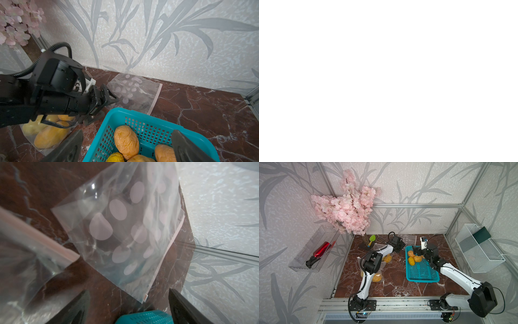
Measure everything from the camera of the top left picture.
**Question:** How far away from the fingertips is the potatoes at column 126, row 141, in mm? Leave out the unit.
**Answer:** 180

